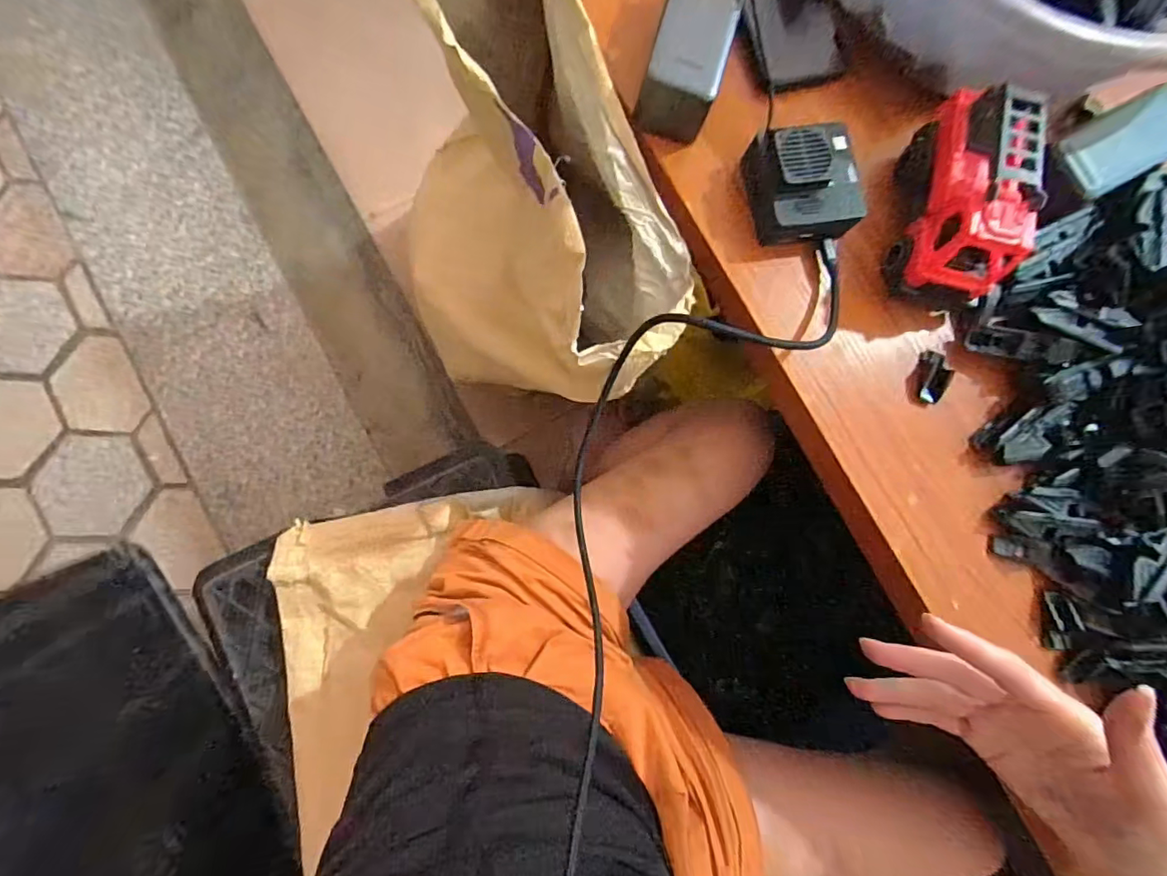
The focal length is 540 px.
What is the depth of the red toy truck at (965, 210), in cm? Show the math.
Edges: (965, 89), (965, 302)
Physical size: about 15.4 cm
Size in the image = 302 - 89 = 213 px
Distance from the camera = focal length * physical size / size in the image = 540 * 15.4 / 213 = 39.0 cm
